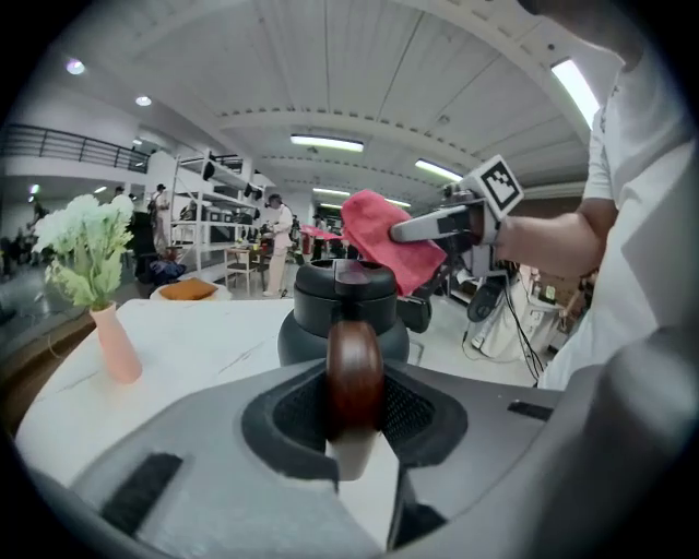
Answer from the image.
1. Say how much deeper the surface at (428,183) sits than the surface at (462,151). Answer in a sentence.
The range offset of the surface at (428,183) beyond the surface at (462,151) is 6.1 feet.
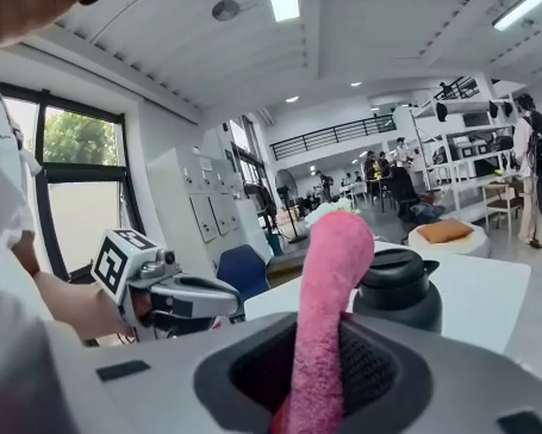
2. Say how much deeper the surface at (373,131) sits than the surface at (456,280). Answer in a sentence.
The range offset of the surface at (373,131) beyond the surface at (456,280) is 12.2 feet.
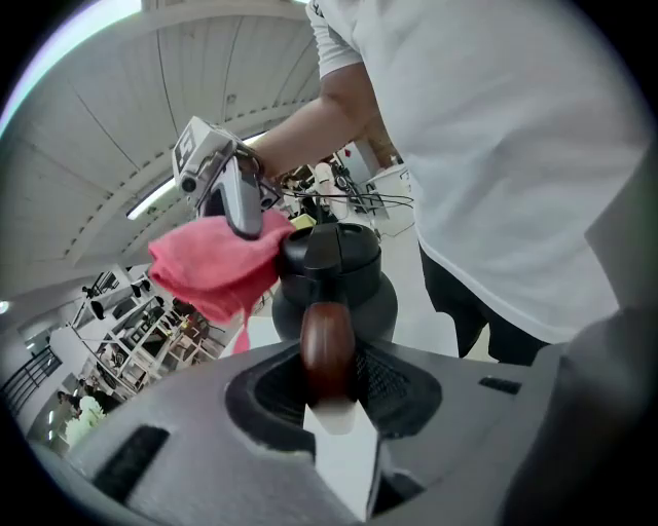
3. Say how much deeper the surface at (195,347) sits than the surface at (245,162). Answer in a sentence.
The range offset of the surface at (195,347) beyond the surface at (245,162) is 4.7 feet.
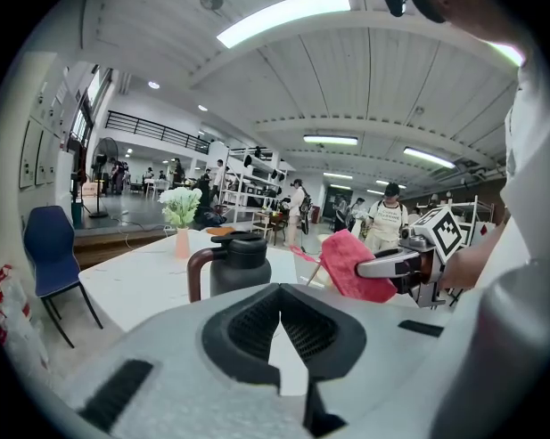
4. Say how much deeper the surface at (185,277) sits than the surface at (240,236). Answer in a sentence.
The range offset of the surface at (185,277) beyond the surface at (240,236) is 0.4 feet.
